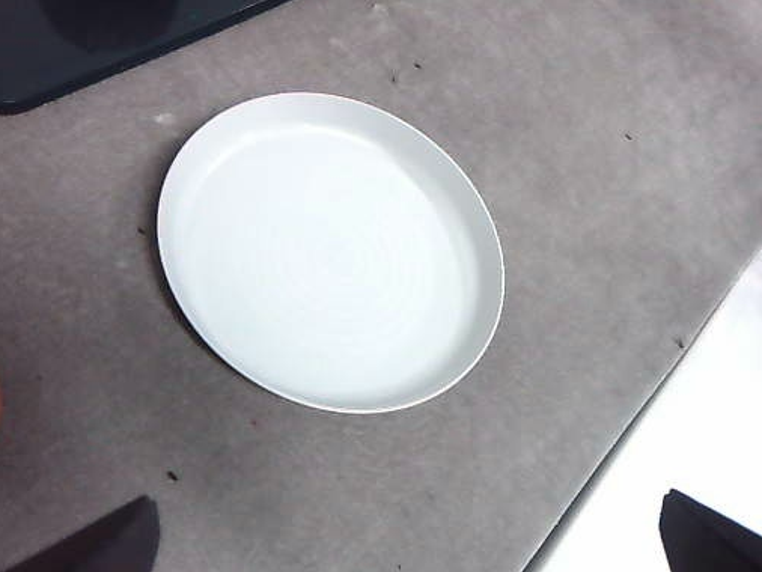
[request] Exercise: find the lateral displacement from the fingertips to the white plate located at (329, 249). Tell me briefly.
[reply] Approximately 46 mm to the left.
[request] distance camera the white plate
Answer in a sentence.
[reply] It's 372 mm away.
